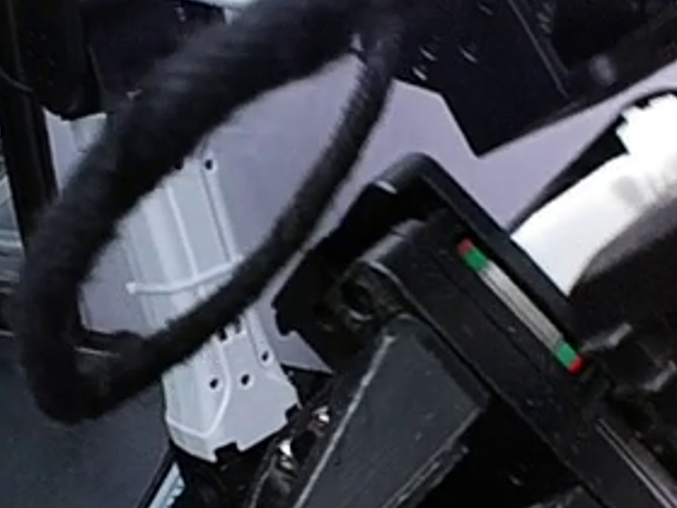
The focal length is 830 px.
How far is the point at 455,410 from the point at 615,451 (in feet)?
0.11

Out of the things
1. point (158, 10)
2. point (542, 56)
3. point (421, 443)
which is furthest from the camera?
point (158, 10)

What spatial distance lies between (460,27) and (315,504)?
0.13 m

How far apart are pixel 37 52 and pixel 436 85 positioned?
24.6cm

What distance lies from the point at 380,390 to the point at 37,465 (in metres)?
0.57

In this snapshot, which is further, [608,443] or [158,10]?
[158,10]

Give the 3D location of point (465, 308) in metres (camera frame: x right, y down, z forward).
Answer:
(0.021, 0.009, 0.136)

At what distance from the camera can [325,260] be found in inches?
6.08

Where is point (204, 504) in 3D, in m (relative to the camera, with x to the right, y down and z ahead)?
(-0.074, 0.139, 0.443)

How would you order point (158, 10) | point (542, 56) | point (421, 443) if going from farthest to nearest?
point (158, 10), point (542, 56), point (421, 443)

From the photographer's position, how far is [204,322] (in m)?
0.13

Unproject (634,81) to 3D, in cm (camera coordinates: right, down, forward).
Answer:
(7.0, -4.1, 18.4)

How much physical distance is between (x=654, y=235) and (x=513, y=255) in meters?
0.06

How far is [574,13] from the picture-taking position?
7.31 inches

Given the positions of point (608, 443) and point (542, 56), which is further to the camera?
point (542, 56)

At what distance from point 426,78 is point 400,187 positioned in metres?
0.08

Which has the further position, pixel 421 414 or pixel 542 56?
pixel 542 56

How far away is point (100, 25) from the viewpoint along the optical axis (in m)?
0.36

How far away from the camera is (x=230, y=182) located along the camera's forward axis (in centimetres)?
64.5

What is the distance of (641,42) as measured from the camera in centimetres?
18.2

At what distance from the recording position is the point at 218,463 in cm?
43.3

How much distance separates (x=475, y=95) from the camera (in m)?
0.20

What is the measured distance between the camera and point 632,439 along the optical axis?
139 millimetres
